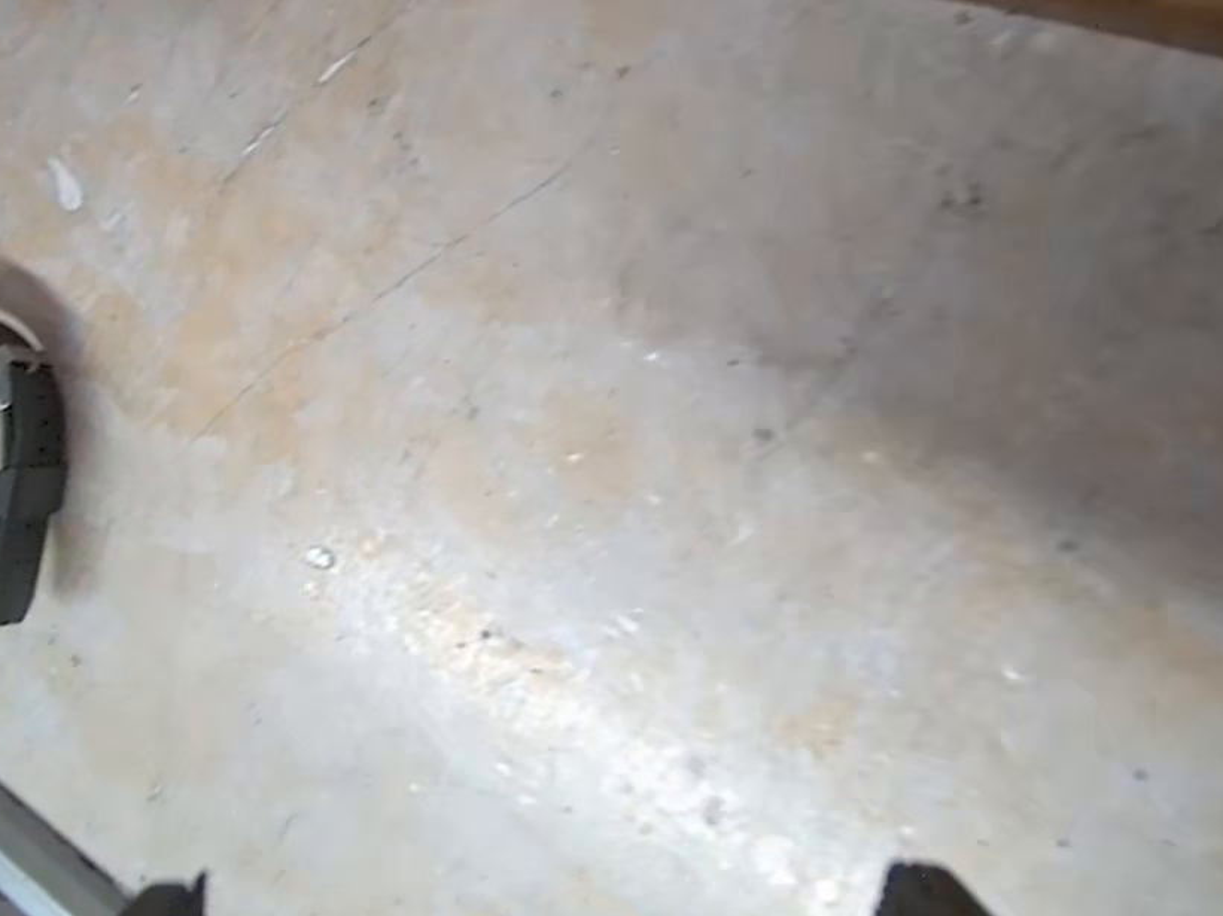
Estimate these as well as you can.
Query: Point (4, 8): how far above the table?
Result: Roughly 0.0 cm
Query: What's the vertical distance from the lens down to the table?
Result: Roughly 22.2 cm
